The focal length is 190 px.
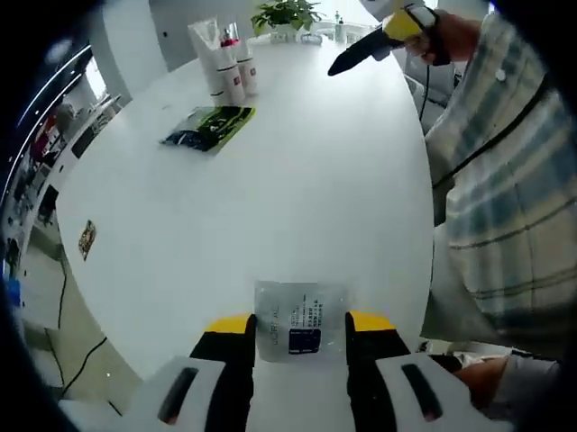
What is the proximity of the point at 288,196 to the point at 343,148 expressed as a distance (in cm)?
10.0

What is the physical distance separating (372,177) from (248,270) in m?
0.164

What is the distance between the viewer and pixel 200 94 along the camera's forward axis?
334 mm

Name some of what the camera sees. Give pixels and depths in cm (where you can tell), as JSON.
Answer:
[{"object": "green-and-black packet", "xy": [209, 126], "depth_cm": 25.0}, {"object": "tubes", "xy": [227, 61]}, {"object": "counter", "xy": [297, 189], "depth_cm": 19.3}, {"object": "clear sachet", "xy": [300, 321]}]

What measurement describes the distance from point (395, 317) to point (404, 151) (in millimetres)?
213

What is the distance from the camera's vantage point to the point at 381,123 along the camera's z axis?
0.818ft

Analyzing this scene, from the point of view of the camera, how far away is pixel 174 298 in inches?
5.74

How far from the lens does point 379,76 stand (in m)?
0.373

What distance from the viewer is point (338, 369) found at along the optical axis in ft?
0.392

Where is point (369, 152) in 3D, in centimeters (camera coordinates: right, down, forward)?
(9.2, -9.6, 21.7)

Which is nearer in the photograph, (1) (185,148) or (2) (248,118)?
(1) (185,148)

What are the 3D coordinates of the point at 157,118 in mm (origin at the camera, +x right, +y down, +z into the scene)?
(-335, -262, 307)

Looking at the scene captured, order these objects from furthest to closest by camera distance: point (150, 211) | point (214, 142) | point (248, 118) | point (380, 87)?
point (380, 87) > point (248, 118) > point (214, 142) > point (150, 211)

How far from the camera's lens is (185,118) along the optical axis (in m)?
0.280

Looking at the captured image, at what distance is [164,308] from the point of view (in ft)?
0.463

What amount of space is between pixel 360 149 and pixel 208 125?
0.769ft

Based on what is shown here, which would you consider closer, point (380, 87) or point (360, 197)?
point (360, 197)

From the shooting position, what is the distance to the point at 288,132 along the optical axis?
0.775ft
